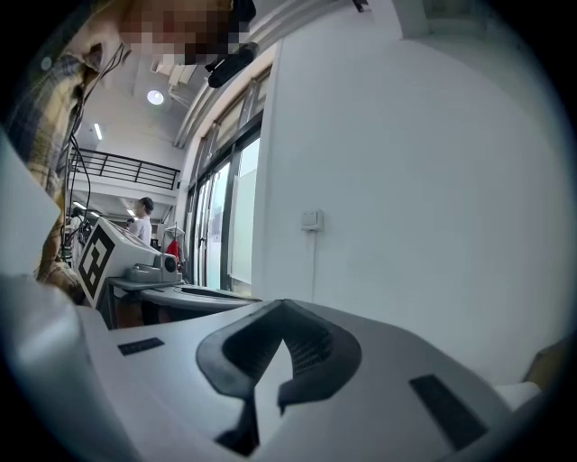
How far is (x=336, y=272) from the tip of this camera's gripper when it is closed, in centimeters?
43.1

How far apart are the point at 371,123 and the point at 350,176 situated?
0.885 ft

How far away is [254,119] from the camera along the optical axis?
1439 millimetres

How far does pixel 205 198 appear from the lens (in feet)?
7.648

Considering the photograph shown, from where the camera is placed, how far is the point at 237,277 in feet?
4.795

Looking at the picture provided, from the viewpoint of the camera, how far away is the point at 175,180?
3.632m

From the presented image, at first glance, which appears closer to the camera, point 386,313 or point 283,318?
point 283,318

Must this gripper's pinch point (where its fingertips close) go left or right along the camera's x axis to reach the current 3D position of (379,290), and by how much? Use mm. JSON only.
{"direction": "right", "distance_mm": 313}

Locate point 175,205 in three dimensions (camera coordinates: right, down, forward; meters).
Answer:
(-3.302, -0.768, 3.395)

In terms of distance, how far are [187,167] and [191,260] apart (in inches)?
110.20

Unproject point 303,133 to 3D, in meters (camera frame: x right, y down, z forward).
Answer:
(0.098, -0.534, 0.647)

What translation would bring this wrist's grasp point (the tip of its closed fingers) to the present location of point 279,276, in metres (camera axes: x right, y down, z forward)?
(-0.024, 0.170, 0.536)

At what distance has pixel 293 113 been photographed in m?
0.719

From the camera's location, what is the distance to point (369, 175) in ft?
1.423

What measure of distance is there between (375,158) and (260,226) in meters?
0.625

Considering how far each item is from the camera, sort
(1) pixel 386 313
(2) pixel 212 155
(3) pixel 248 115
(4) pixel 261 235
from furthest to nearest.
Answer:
(2) pixel 212 155
(3) pixel 248 115
(4) pixel 261 235
(1) pixel 386 313

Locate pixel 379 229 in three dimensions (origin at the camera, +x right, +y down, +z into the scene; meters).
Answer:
(0.312, -0.004, 0.401)

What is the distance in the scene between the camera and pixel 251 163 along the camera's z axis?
1562 mm

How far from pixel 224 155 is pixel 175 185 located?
10.327ft

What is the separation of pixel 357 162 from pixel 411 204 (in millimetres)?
251

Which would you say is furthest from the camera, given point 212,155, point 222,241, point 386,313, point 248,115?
point 212,155

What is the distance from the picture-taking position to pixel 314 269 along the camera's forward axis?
53.5cm

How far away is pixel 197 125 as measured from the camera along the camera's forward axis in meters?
3.222

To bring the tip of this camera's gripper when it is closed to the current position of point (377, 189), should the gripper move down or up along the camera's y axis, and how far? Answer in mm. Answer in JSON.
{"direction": "up", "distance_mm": 200}

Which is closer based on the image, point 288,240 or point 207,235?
point 288,240

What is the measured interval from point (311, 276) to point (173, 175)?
17.345 ft

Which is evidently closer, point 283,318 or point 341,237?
point 283,318
